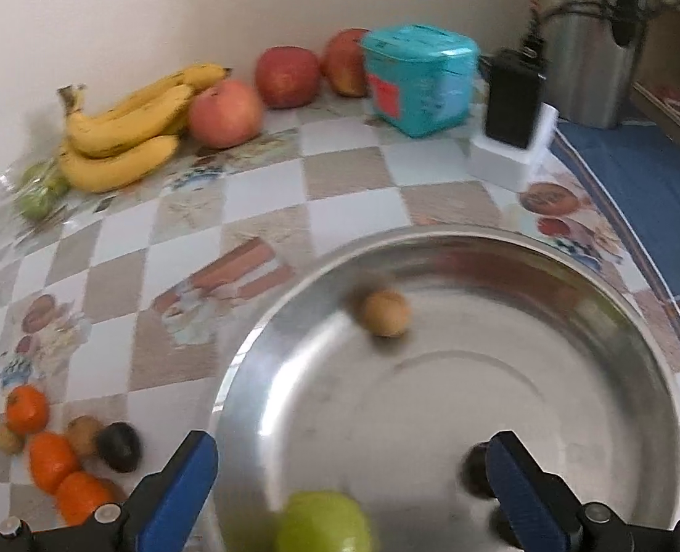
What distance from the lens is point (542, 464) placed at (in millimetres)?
148

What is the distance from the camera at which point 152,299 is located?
0.247 m

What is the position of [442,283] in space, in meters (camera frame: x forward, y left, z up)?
(0.207, -0.057, -0.003)

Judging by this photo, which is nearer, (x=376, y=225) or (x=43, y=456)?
(x=43, y=456)

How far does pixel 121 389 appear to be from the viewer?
208 mm

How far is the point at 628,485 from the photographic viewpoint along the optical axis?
0.406 ft

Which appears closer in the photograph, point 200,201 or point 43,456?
point 43,456

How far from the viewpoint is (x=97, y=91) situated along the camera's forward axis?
38.4 cm

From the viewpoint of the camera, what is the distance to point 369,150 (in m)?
0.308

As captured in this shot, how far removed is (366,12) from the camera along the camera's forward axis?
1.241 feet

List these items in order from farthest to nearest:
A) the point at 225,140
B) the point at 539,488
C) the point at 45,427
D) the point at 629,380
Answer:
the point at 225,140 → the point at 45,427 → the point at 629,380 → the point at 539,488

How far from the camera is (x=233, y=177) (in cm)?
31.2

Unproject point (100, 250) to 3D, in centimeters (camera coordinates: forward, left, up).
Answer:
(29.2, 21.5, 3.1)

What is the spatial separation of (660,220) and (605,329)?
16.2 cm

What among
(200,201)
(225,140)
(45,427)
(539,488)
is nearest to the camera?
(539,488)

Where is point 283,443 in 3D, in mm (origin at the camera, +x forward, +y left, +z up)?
(174, 29, -83)

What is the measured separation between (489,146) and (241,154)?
0.216m

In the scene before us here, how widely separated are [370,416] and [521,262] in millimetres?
117

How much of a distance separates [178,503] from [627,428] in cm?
20.1

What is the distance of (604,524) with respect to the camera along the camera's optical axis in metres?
0.052

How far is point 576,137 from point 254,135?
12.39 inches

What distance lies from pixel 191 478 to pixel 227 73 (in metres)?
0.402

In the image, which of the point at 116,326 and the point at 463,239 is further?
the point at 116,326
